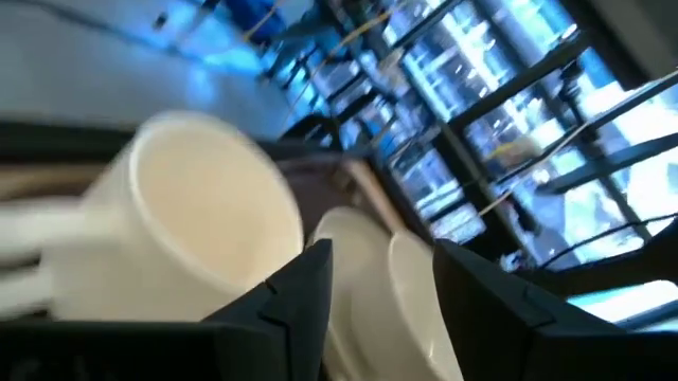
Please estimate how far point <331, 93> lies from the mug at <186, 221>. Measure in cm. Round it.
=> Around 330 centimeters, point to point.
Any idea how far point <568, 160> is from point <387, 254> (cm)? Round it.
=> Straight line: 109 centimeters.
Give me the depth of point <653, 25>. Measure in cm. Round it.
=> Looks like 252 centimeters.
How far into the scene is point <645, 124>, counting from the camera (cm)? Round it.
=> Roughly 273 centimeters from the viewpoint.
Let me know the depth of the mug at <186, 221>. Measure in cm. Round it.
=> Maybe 16 centimeters.
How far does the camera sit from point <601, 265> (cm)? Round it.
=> Approximately 47 centimeters.
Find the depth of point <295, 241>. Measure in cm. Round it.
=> Maybe 17 centimeters.
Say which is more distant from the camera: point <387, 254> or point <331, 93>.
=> Point <331, 93>, it's more distant.
